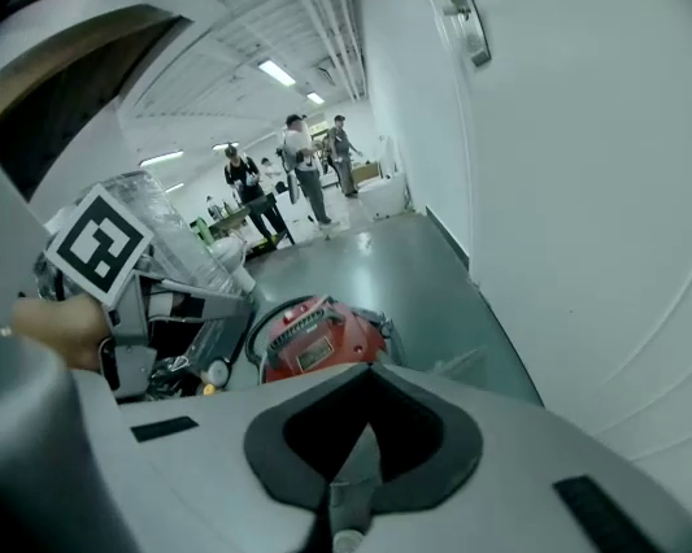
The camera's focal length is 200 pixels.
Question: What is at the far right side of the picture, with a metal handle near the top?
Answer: It is a white door.

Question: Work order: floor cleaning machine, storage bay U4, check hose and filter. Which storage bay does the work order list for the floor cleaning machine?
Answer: The work order lists storage bay U4.

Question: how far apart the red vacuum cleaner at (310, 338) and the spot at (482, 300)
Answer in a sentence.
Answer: It comes to 73.0 centimetres.

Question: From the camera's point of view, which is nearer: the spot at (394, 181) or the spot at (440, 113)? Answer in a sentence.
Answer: The spot at (440, 113) is in front.

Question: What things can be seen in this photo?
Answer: People, a red machine, a square black-and-white marker, ceiling lights, a white door, plastic-wrapped items

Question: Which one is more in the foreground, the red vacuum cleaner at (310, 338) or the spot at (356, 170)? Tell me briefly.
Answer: the red vacuum cleaner at (310, 338)

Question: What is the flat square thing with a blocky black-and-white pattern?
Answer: It is a printed visual marker, like the tags cameras use for tracking.

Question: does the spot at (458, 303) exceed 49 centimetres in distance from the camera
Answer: yep

